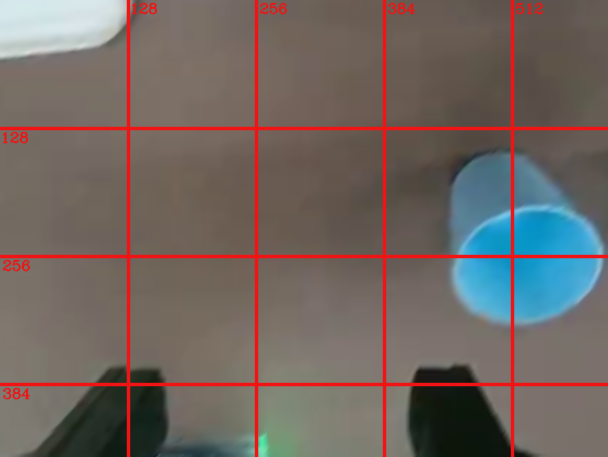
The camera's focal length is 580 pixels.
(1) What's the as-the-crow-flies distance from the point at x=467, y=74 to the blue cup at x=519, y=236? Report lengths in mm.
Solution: 109
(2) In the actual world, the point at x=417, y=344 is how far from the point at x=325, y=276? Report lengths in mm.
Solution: 97
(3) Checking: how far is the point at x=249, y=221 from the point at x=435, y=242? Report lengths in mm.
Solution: 128
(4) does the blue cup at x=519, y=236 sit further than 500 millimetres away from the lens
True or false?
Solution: False
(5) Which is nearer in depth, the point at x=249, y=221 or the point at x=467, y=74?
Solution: point at x=467, y=74
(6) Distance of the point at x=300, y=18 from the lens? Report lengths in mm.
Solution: 314
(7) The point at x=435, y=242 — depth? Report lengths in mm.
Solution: 392
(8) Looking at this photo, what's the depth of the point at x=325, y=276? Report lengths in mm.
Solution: 416
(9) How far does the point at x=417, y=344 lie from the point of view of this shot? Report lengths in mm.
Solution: 447
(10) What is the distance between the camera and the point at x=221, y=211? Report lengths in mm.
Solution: 390
